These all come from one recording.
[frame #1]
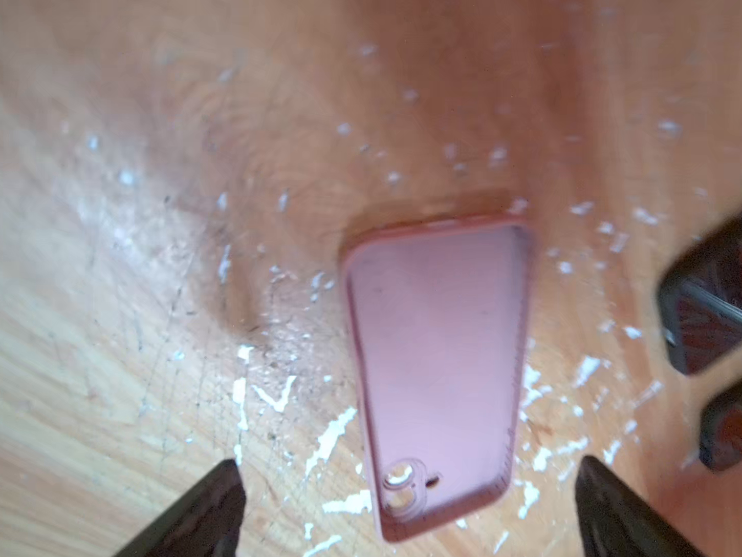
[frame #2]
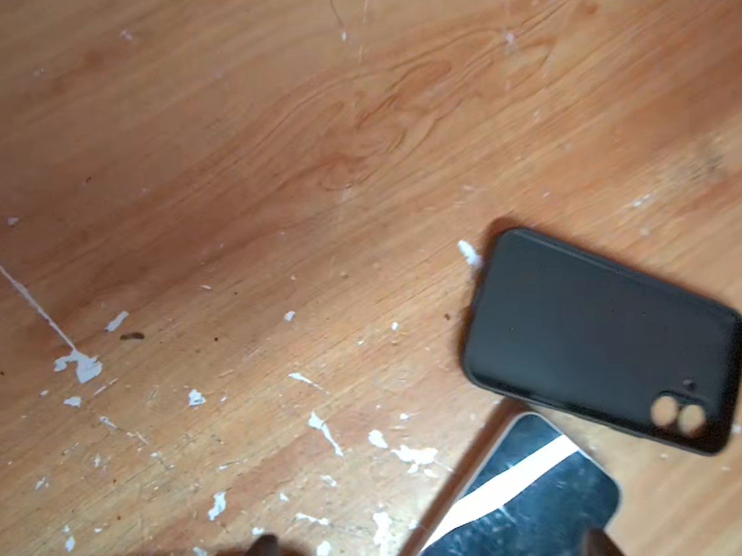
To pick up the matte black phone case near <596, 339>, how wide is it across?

The real width of the matte black phone case near <596, 339> is roughly 74 millimeters.

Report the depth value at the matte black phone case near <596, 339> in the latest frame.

The matte black phone case near <596, 339> in the latest frame appears at a camera distance of 223 millimeters.

